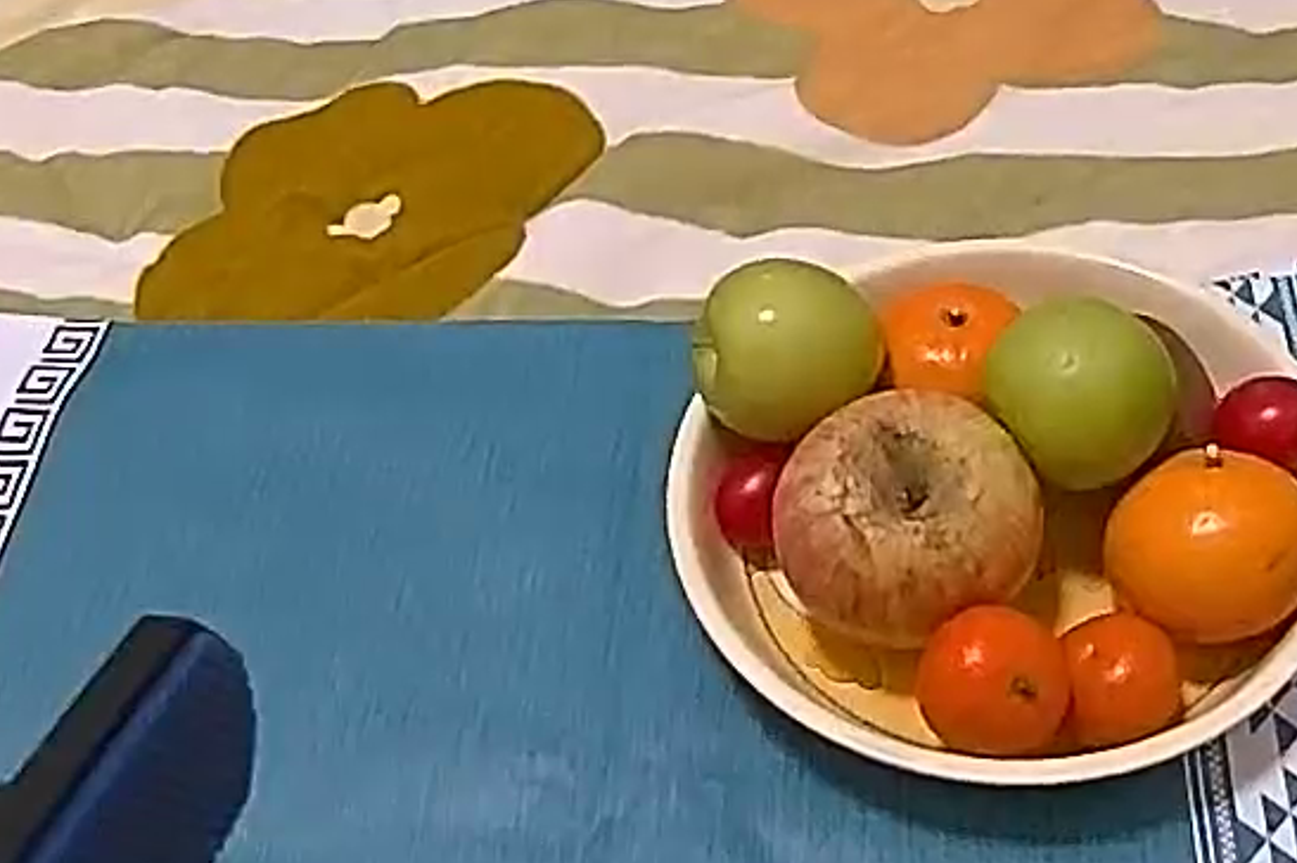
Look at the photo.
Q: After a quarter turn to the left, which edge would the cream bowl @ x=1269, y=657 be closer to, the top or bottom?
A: Top
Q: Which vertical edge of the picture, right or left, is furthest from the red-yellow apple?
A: Left
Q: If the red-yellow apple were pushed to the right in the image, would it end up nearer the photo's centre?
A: No
